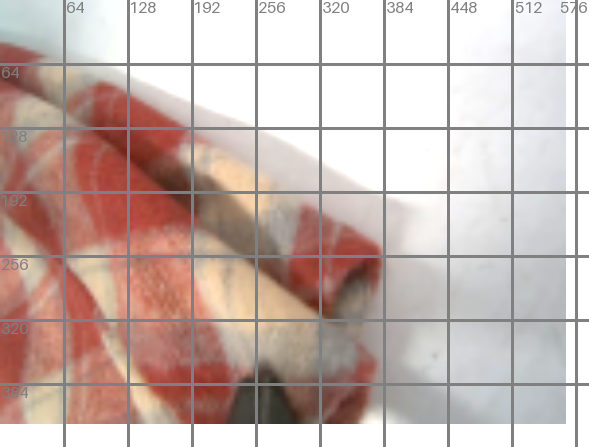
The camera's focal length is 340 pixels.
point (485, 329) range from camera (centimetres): 8.8
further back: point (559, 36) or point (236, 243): point (236, 243)
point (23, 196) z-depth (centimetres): 15.9
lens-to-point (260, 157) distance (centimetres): 11.8
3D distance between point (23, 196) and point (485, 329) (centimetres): 19.3
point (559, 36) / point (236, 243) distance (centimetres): 9.2
